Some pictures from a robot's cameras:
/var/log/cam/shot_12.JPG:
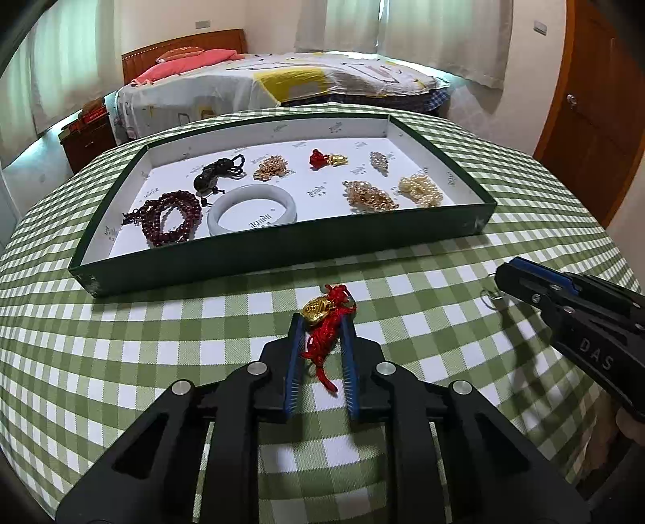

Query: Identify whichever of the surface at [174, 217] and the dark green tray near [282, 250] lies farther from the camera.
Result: the surface at [174, 217]
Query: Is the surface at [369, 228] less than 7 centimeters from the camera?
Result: no
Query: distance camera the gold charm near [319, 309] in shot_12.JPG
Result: about 13.1 centimeters
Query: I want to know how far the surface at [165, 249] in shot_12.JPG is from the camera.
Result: about 11.7 centimeters
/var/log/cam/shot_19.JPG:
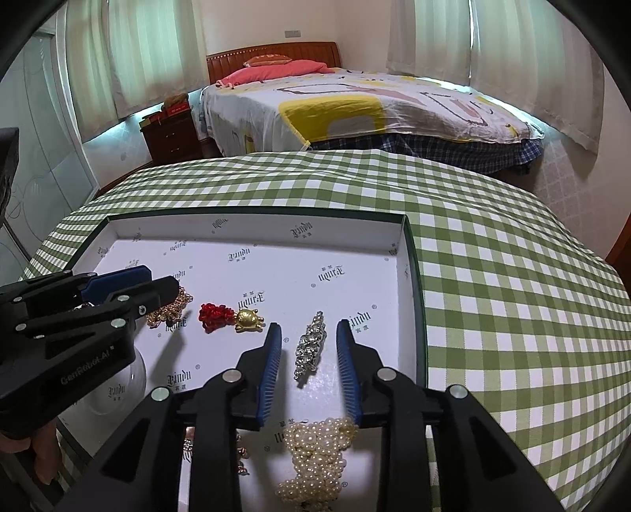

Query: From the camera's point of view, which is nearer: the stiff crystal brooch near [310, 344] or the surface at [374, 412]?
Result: the surface at [374, 412]
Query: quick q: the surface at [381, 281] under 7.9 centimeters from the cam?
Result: no
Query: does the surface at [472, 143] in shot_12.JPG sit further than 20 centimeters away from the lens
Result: yes
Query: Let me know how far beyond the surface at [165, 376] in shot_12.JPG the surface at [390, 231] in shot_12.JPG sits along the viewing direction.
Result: about 5.2 centimeters
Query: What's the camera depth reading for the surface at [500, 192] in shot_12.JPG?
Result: about 25.3 centimeters
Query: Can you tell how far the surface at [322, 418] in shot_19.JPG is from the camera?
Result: about 11.0 centimeters
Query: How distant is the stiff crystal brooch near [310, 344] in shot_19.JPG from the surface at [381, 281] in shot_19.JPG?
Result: about 7.0 centimeters
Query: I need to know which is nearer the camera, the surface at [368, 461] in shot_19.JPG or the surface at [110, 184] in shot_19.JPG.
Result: the surface at [368, 461] in shot_19.JPG
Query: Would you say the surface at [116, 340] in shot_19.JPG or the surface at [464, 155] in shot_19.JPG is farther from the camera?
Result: the surface at [464, 155] in shot_19.JPG
